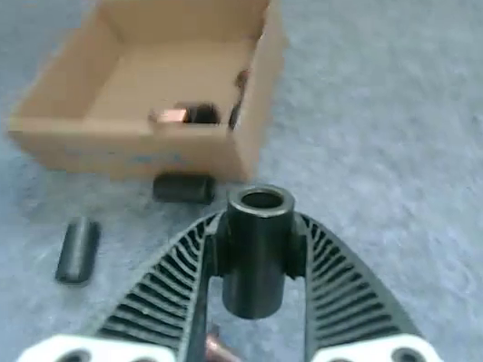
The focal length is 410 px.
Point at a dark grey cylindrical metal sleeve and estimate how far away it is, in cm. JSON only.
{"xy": [258, 216], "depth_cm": 10.5}
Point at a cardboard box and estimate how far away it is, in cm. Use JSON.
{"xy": [157, 51], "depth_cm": 36.0}
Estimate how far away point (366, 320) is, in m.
0.083
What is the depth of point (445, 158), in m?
0.241
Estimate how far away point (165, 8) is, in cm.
33.4
